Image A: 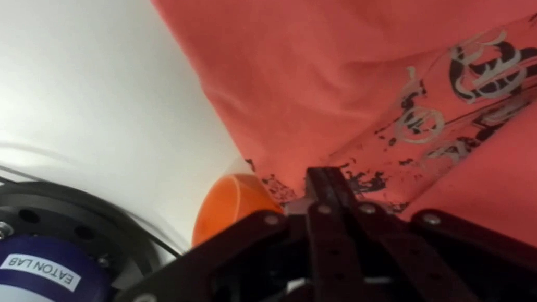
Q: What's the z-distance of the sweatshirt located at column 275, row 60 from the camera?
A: 17.7 cm
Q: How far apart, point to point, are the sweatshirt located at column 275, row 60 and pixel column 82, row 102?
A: 13.2 cm
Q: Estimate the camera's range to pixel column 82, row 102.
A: 23.3 cm
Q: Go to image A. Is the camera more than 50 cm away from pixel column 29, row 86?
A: nope
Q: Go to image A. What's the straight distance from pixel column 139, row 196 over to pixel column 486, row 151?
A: 22.4 cm
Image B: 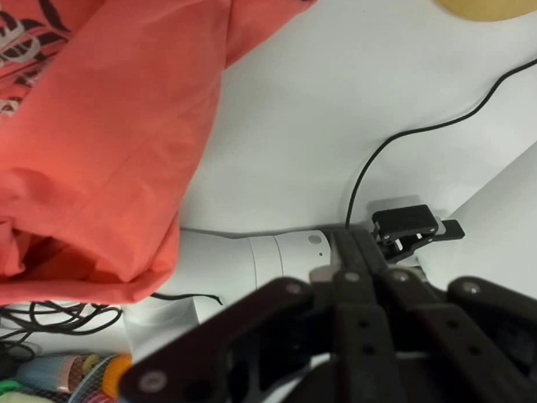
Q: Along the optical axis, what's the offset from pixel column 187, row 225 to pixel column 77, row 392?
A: 12.6 cm
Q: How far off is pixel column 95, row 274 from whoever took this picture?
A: 30.7 cm
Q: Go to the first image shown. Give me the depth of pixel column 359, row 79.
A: 17.6 cm
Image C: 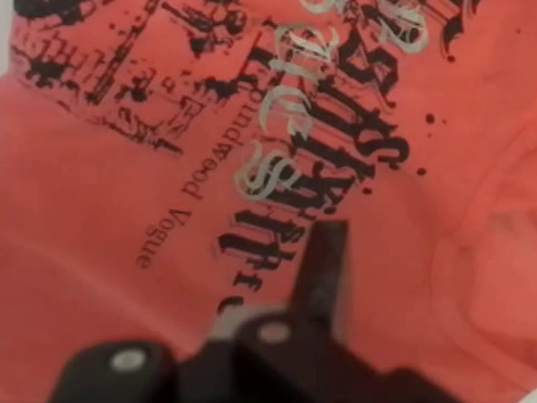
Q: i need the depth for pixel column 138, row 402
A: 10.5 cm
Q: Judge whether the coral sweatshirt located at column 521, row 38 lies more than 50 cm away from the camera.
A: nope
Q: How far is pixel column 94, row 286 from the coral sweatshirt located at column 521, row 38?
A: 21.3 cm
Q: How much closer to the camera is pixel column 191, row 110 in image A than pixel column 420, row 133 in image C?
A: 13.7 cm
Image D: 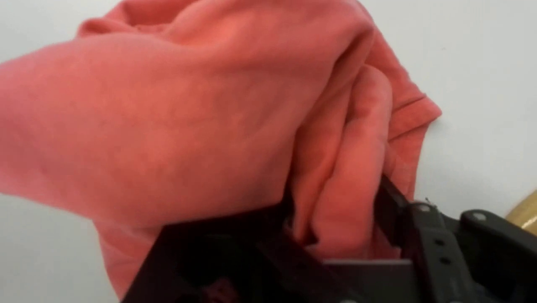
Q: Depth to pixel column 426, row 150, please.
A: 18.0 cm
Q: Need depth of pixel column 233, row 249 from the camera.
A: 10.3 cm
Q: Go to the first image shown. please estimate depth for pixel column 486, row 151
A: 21.0 cm
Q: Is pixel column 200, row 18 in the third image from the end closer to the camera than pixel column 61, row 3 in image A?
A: nope
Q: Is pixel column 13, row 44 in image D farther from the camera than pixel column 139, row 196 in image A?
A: nope
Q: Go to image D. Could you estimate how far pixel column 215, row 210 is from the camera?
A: 10.5 cm
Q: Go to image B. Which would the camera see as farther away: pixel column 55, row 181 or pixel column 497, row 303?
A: pixel column 55, row 181
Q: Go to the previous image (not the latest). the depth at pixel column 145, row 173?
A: 34.2 cm
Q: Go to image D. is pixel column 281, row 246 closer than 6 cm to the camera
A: nope
